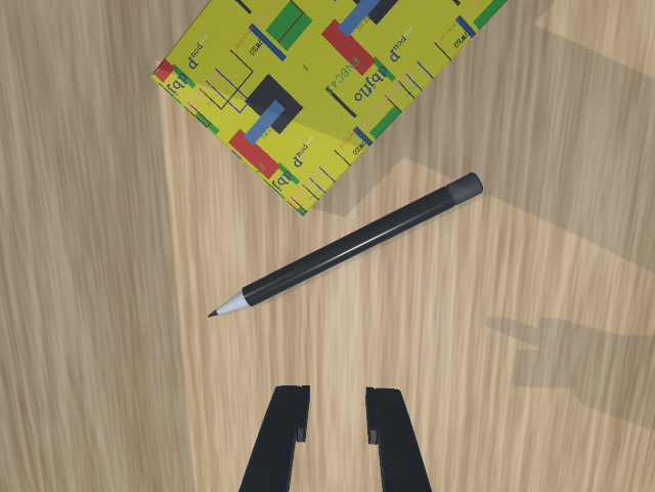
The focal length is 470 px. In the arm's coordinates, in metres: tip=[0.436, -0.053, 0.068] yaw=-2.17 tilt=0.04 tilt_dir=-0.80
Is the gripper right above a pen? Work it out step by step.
Pen: pixel (355, 243)
Spot straight below the gripper: (338, 268)
Offset right in the image ≈ 0.007 m
Offset up in the image ≈ 0.015 m
Image right, in the arm's axes = (cos(yaw), sin(yaw)) = (cos(-2.17), sin(-2.17)) = (-0.564, -0.826)
Image up, in the arm's axes = (-sin(yaw), cos(yaw)) = (0.826, -0.564)
Move = offset right × image right + offset up × image up = 0.007 × (-0.564, -0.826) + 0.015 × (0.826, -0.564) = (0.008, -0.014) m
New position = tip + move = (0.436, -0.053) + (0.008, -0.014) = (0.444, -0.067) m
Length of the move = √(0.008² + (-0.014)²) = 0.016 m
Lined up (within 0.02 m)? 0.016 < 0.02, so yes
